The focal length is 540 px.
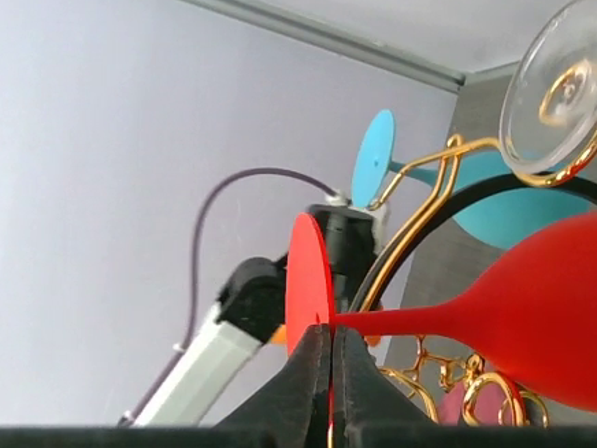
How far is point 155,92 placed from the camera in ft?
2.774

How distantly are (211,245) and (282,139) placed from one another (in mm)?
208

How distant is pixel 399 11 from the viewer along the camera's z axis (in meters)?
0.709

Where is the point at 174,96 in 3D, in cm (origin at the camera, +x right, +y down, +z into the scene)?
(-18.6, -19.2, 85.1)

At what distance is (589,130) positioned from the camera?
0.174 metres

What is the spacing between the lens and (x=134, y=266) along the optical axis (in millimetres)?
869

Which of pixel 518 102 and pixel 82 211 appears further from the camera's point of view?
pixel 82 211

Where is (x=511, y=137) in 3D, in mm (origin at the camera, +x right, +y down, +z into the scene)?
(87, -35, 216)

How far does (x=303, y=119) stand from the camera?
35.06 inches

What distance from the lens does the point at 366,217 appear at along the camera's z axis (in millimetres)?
538

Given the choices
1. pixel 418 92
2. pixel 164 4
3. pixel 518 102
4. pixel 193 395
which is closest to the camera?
pixel 518 102

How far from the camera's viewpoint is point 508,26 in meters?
0.644

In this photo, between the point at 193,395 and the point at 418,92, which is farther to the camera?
the point at 418,92

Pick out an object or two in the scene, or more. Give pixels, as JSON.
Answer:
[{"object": "clear glass", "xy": [563, 63]}]

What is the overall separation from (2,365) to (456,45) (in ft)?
2.748

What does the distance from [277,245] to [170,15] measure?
0.384 meters

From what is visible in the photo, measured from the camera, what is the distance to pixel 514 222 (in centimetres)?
40.1

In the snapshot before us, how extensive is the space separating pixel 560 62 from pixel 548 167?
1.91 inches
